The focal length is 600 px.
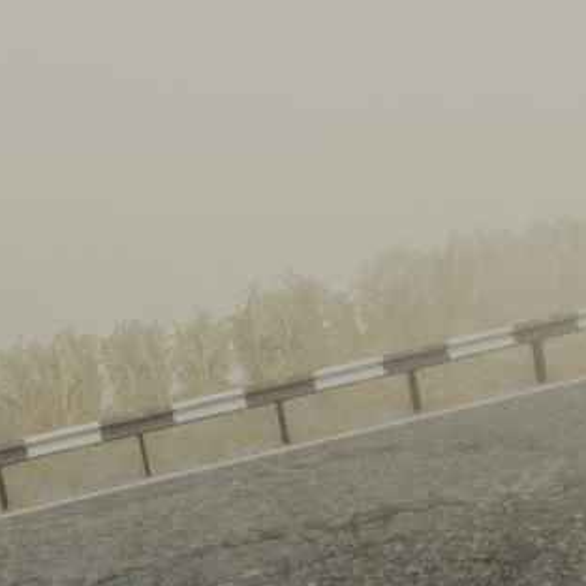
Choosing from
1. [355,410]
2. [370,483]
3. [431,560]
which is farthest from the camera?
[355,410]

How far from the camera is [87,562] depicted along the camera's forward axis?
18.5ft

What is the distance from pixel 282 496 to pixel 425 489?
4.79 ft

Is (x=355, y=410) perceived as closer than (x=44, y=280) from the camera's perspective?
Yes

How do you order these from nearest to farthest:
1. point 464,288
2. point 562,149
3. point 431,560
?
point 431,560 → point 464,288 → point 562,149

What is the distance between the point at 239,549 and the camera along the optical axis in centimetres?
559

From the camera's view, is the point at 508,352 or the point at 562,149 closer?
the point at 508,352

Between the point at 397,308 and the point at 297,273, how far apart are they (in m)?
24.5

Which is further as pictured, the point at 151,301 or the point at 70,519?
the point at 151,301

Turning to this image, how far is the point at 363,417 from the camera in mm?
9487

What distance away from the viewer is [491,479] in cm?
645

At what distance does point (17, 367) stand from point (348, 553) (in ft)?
23.6

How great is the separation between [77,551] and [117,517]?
2.49ft

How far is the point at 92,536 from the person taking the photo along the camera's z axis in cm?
620

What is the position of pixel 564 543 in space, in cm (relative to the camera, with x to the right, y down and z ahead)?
(205, 198, 521)

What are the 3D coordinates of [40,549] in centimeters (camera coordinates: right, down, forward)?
(-273, 279, 603)

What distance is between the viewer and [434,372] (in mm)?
10929
